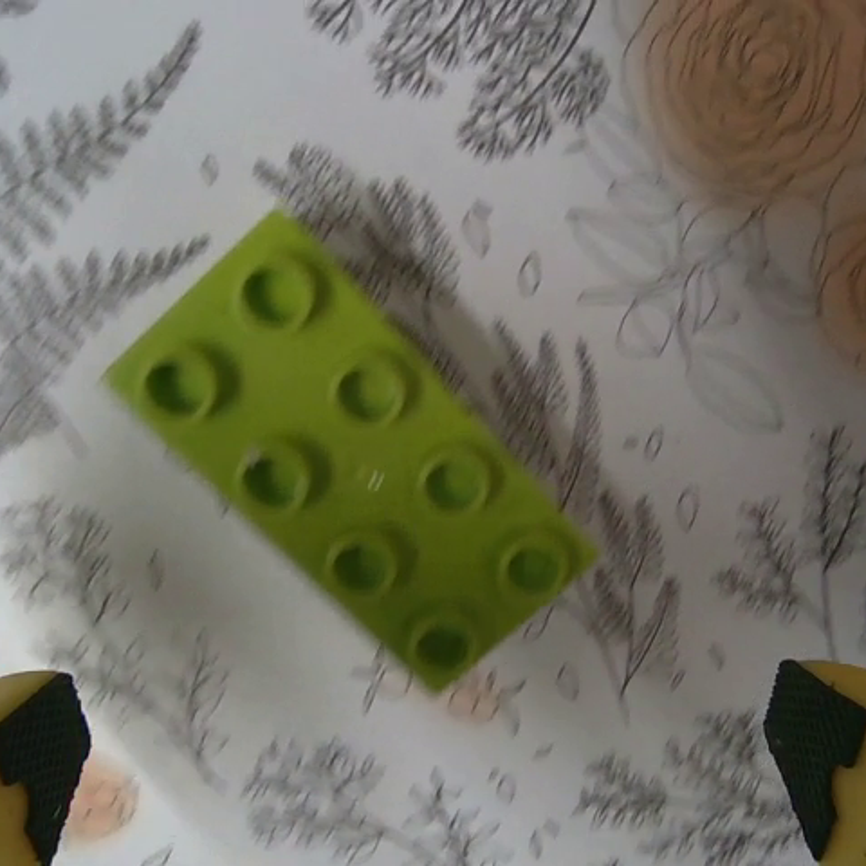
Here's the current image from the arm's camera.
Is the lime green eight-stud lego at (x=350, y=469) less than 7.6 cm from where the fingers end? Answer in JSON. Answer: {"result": true}
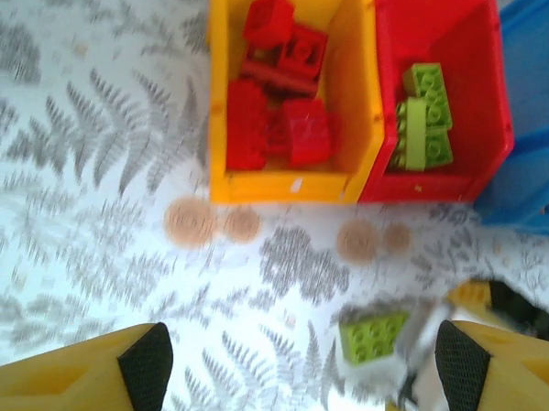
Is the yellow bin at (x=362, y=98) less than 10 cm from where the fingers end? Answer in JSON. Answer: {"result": false}
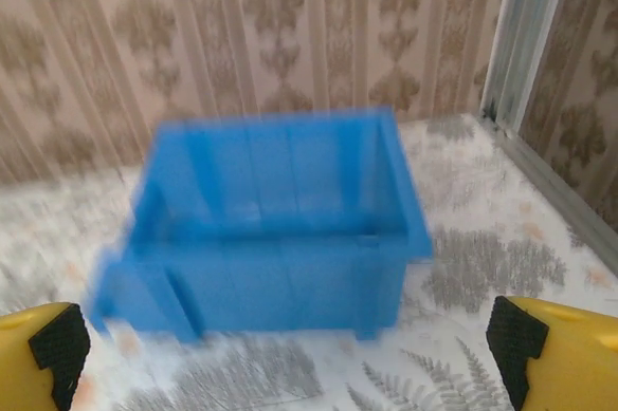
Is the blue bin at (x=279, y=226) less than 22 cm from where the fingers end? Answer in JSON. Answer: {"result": false}
